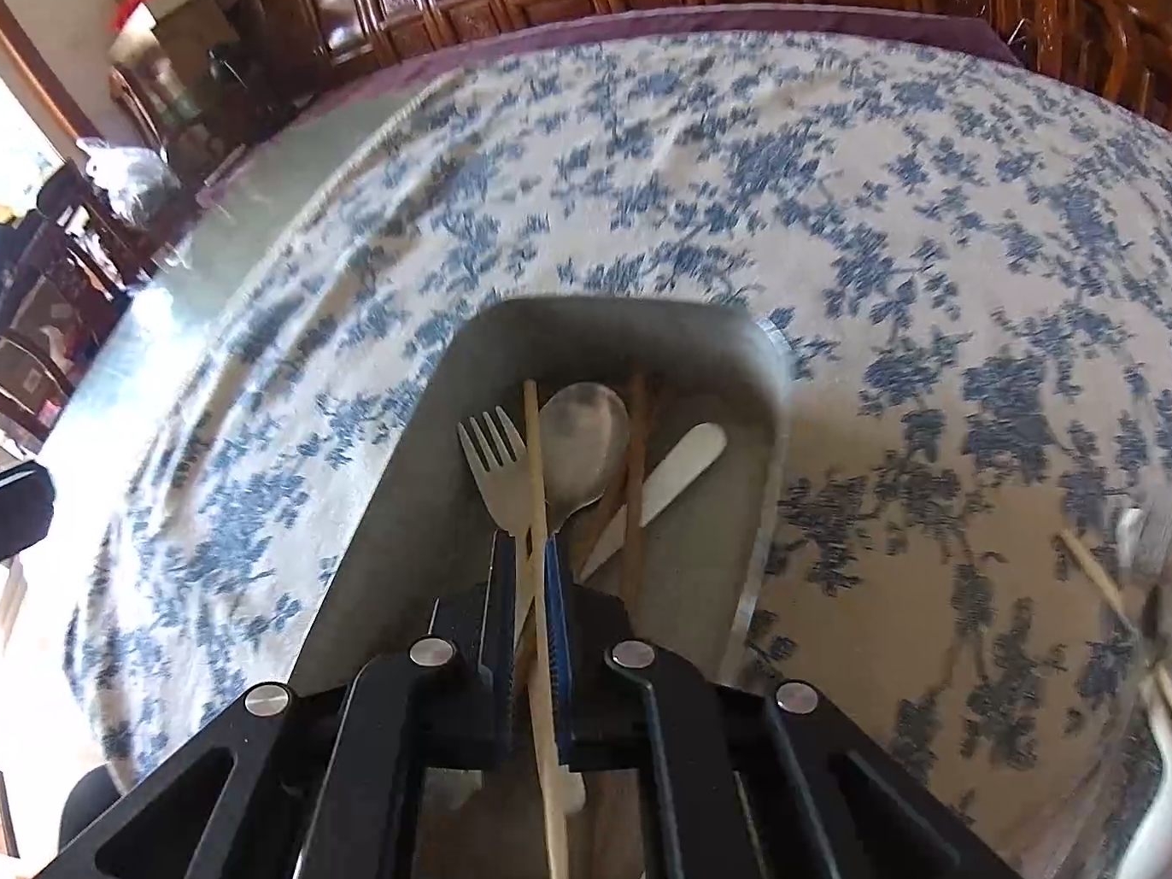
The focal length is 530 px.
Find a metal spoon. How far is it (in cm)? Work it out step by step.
Pixel: (583, 420)
Endpoints: (581, 382), (590, 504)
Size in pixels = sqrt((590 - 581)^2 + (504 - 382)^2) = 122 px
Real size ≈ 4.8 cm
Distance from the camera = focal length * real size / size in pixels = 530 * 4.8 / 122 = 20.9 cm
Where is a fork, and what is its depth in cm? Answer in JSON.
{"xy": [502, 463], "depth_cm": 20.5}
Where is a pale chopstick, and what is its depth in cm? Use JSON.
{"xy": [530, 424], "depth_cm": 20.4}
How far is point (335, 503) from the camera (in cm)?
24.7
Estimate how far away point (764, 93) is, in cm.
32.0
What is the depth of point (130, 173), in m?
1.266
